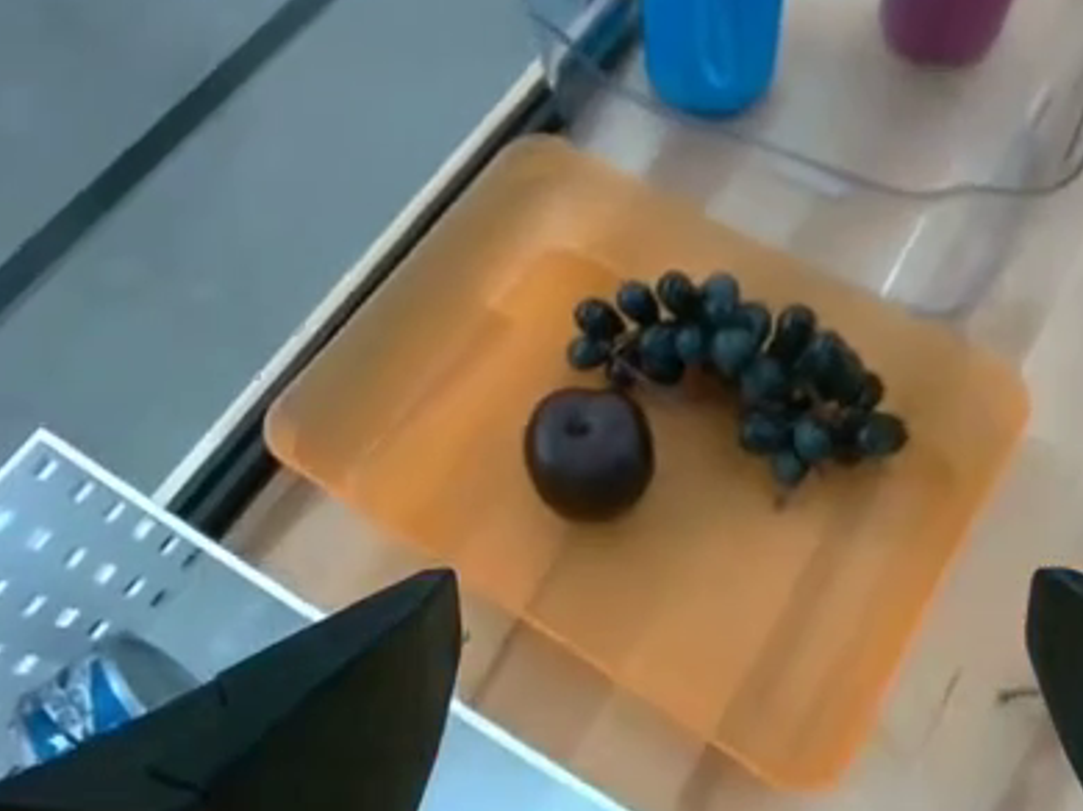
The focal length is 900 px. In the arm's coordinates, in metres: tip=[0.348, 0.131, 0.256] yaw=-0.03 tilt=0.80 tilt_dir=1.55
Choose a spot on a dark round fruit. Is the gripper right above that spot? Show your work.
Dark round fruit: at (590, 445)
Spot straight below the gripper: (704, 793)
Gap right in the image ~ -0.046 m
Gap up in the image ~ 0.127 m
Image right, in the arm's axes = (cos(yaw), sin(yaw)) = (cos(-0.03), sin(-0.03)) = (1.000, -0.030)
Image up, in the arm's axes = (-sin(yaw), cos(yaw)) = (0.030, 1.000)
Move = gap right * image right + gap up * image up = -0.046 * (1.000, -0.030) + 0.127 * (0.030, 1.000) = (-0.042, 0.128) m
Goal = tip + move = (0.348, 0.131) + (-0.042, 0.128) = (0.306, 0.259) m
Length of the move = sqrt((-0.042)**2 + 0.128**2) = 0.135 m
Lined up (within 0.02 m)? 0.135 >= 0.02, so no
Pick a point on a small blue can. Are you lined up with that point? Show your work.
Small blue can: at (120, 681)
Spot straight below the gripper: (704, 793)
Gap right in the image ~ -0.190 m
Gap up in the image ~ 0.025 m
Image right, in the arm's axes = (cos(yaw), sin(yaw)) = (cos(-0.03), sin(-0.03)) = (1.000, -0.030)
Image up, in the arm's axes = (-sin(yaw), cos(yaw)) = (0.030, 1.000)
Move = gap right * image right + gap up * image up = -0.190 * (1.000, -0.030) + 0.025 * (0.030, 1.000) = (-0.189, 0.031) m
Goal = tip + move = (0.348, 0.131) + (-0.189, 0.031) = (0.159, 0.162) m
Length of the move = sqrt((-0.189)**2 + 0.031**2) = 0.192 m
Lined up (within 0.02 m)? 0.192 >= 0.02, so no
